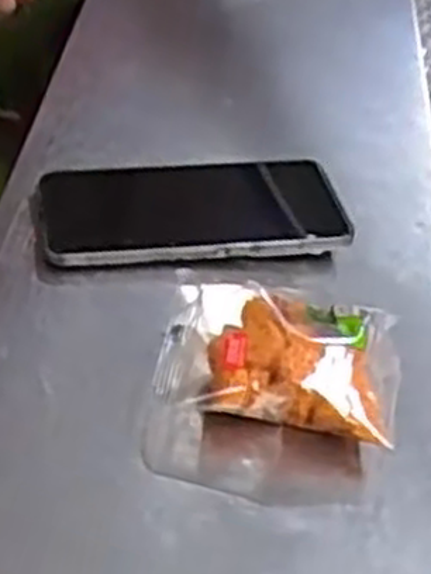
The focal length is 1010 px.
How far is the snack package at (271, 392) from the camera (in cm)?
44.5
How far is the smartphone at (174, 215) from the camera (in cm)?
53.7
